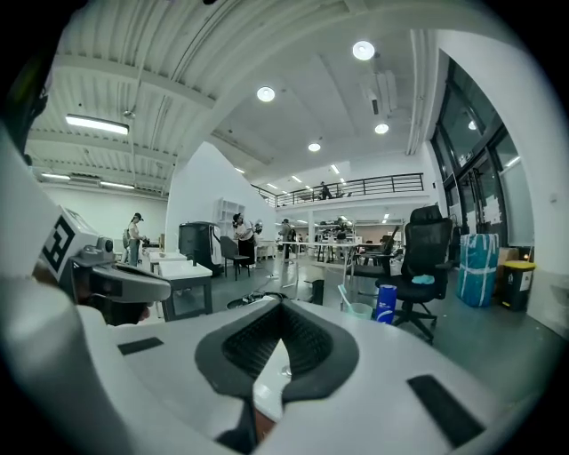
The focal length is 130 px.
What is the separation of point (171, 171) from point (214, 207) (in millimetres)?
1455

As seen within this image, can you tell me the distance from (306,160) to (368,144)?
9.997 ft

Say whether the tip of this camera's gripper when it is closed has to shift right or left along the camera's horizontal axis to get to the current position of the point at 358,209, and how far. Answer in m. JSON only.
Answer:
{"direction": "right", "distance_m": 3.074}

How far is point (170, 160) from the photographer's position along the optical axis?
7.066 feet

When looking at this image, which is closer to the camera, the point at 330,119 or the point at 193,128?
the point at 193,128

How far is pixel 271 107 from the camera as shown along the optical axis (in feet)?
11.98

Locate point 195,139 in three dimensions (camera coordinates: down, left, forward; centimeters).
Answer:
(-143.5, 139.9, 161.6)

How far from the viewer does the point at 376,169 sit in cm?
476.4

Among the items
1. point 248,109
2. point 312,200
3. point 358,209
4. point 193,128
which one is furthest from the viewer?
point 312,200

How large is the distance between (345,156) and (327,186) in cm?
160.3

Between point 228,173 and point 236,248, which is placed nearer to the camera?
point 236,248

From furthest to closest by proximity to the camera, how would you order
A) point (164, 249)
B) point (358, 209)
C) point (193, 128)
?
point (358, 209) > point (164, 249) > point (193, 128)

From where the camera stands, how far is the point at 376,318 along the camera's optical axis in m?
0.31

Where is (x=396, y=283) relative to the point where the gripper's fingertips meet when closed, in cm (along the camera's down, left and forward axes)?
(37.5, -94.7, 79.2)

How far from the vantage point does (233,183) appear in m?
3.71

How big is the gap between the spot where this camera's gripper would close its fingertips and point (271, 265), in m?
3.80

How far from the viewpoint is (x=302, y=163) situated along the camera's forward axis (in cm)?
652.9

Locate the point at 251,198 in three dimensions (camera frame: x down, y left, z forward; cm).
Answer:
(-111.5, 113.2, 432.2)

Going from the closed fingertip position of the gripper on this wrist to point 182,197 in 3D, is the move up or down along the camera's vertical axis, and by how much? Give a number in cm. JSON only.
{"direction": "up", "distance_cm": 72.0}

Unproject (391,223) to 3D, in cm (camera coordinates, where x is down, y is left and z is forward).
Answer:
(-43.3, -531.4, 569.0)

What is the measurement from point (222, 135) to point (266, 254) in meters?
5.39

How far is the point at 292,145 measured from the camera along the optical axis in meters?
5.65

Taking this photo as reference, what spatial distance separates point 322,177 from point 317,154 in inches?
59.79

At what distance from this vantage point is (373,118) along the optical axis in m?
3.48

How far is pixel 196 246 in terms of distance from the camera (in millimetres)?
2014

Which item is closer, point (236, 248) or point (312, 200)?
point (236, 248)

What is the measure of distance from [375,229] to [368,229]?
36.9 centimetres
